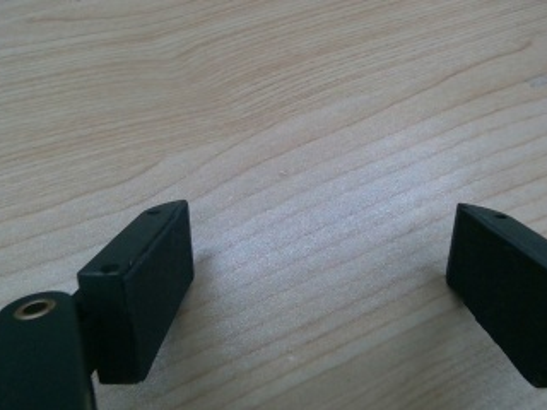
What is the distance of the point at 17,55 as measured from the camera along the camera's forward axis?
15.1 centimetres

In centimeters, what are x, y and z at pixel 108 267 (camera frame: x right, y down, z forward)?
(-2.9, 1.1, 6.7)

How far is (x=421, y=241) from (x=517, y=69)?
0.297 ft

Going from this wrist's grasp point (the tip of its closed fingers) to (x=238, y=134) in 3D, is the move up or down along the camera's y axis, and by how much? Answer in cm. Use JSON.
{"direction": "up", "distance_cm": 3.2}

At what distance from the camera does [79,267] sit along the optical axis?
0.354ft

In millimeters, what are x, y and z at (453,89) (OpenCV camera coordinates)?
(69, -44, 139)

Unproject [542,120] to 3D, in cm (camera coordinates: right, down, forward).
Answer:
(9.8, -3.1, 13.1)

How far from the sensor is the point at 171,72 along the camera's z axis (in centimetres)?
14.5

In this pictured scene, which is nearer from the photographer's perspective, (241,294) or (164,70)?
(241,294)

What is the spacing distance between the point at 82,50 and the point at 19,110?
3.5 centimetres

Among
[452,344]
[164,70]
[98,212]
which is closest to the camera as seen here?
[452,344]

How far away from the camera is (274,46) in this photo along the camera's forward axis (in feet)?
0.498

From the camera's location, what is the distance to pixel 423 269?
0.105 m

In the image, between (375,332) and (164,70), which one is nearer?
(375,332)

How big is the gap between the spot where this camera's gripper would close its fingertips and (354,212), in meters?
0.013

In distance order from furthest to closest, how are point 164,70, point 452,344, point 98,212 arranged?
point 164,70 > point 98,212 > point 452,344

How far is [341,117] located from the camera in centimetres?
13.3

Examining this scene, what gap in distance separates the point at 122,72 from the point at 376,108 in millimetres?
98

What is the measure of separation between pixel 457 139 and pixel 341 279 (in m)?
0.067

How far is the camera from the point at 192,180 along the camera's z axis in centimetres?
12.2

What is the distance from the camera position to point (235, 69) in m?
0.146

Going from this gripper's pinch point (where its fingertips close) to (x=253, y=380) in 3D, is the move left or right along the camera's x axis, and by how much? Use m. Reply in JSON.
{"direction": "left", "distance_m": 0.018}

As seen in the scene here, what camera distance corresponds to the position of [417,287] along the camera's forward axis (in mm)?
103

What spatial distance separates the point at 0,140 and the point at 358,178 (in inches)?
4.84

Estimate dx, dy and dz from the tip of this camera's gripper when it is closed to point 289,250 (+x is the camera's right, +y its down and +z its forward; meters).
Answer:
(-0.009, 0.006, -0.004)

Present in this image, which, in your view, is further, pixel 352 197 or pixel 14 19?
pixel 14 19

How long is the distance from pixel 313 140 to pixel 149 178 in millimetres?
56
